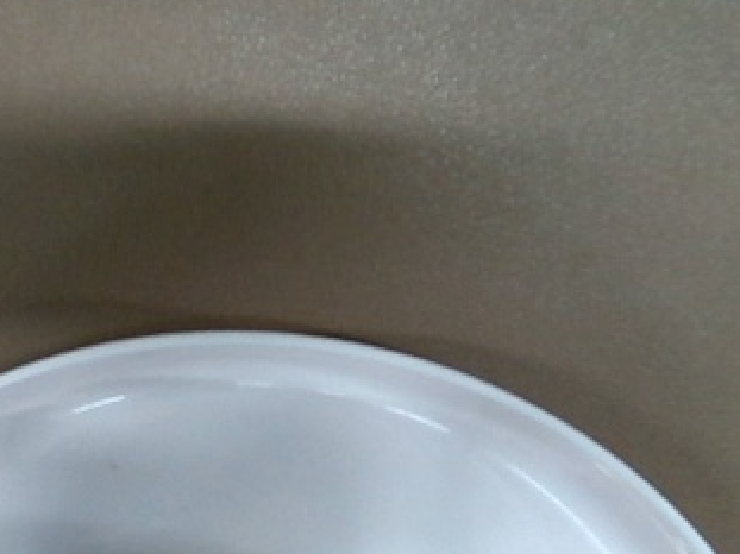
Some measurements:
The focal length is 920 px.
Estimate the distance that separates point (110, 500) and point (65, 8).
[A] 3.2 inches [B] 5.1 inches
[A] 3.2 inches
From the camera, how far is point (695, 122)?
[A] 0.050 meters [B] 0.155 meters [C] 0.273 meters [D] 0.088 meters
[B] 0.155 meters
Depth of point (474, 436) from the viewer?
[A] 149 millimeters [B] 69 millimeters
[A] 149 millimeters
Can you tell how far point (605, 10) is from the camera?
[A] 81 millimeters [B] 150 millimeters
[B] 150 millimeters
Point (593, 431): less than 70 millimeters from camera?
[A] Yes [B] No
[B] No
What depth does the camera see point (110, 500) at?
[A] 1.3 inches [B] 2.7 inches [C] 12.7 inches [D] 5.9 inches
[D] 5.9 inches
